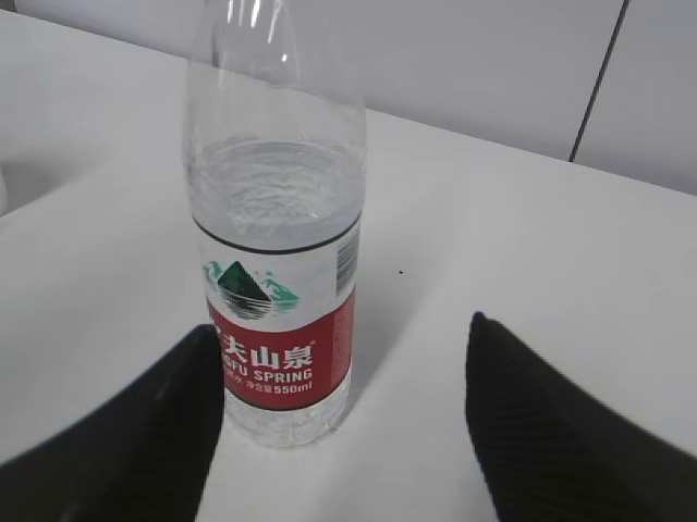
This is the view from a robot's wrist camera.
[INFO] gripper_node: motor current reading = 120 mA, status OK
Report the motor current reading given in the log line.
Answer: 120 mA
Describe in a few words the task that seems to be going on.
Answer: Reaching to grasp a bottle
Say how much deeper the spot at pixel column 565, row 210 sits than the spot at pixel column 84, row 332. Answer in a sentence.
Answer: The offset in depth of the spot at pixel column 565, row 210 relative to the spot at pixel column 84, row 332 is 113 millimeters.
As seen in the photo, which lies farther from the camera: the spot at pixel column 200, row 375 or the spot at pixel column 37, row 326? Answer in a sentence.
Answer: As for the spot at pixel column 200, row 375 and the spot at pixel column 37, row 326, the farther away is the spot at pixel column 37, row 326.
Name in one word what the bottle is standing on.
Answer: Table
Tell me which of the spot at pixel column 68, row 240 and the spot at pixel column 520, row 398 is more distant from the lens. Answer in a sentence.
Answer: Given the spot at pixel column 68, row 240 and the spot at pixel column 520, row 398, the farther one from the lens is the spot at pixel column 68, row 240.
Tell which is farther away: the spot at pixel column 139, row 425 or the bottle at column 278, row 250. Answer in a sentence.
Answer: Of the spot at pixel column 139, row 425 and the bottle at column 278, row 250, the one farther from the camera is the bottle at column 278, row 250.
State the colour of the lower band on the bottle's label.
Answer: The lower band of the label is red.
